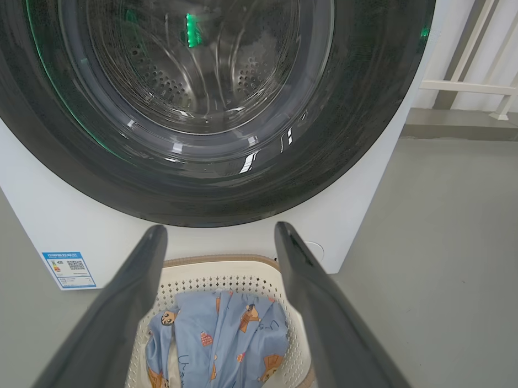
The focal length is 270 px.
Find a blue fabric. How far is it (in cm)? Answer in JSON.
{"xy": [228, 323], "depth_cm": 40.7}
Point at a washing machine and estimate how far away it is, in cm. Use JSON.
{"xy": [193, 111], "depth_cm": 39.3}
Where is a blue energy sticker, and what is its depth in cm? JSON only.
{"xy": [66, 264], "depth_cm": 47.6}
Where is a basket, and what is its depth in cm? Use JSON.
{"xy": [245, 274], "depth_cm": 48.2}
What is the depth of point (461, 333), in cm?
50.4
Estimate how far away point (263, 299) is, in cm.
44.7
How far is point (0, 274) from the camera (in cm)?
56.9
